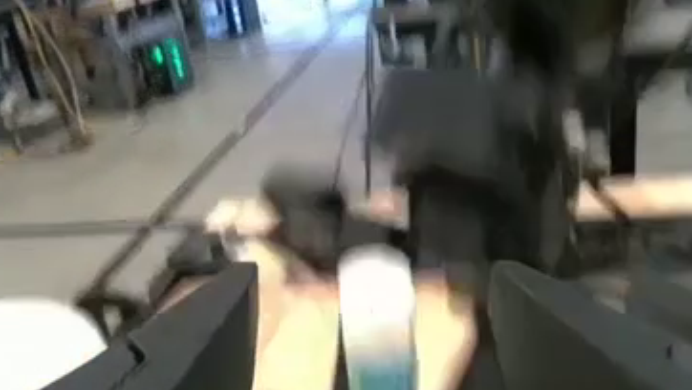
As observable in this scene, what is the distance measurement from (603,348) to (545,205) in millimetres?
153

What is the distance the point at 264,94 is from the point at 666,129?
8.862 feet

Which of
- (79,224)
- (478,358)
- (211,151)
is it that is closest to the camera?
(478,358)

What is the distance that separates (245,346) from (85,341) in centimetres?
13.8

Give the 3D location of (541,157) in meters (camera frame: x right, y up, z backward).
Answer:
(0.063, 0.012, -0.202)

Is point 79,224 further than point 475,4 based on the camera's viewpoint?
Yes

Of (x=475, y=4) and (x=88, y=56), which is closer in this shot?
(x=475, y=4)

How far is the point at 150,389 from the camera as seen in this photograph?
63 mm

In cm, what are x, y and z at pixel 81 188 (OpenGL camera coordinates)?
(-147.1, 3.7, -335.8)

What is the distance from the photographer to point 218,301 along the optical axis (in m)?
0.088

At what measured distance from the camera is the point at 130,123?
445.5cm

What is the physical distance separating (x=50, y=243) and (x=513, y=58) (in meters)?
2.944

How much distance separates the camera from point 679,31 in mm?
1007

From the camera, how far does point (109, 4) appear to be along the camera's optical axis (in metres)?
4.587

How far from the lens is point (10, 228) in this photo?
9.874 feet

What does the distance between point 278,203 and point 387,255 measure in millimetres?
55

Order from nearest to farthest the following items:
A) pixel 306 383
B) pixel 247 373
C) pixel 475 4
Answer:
pixel 247 373
pixel 475 4
pixel 306 383

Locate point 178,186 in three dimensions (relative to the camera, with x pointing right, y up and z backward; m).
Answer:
(-0.870, 0.046, -3.174)

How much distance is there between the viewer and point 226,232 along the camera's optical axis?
2.320 ft

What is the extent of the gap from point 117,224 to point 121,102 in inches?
86.26

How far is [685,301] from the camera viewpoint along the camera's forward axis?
0.607 feet

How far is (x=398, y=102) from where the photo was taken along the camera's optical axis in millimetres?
196

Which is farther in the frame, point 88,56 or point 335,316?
point 88,56
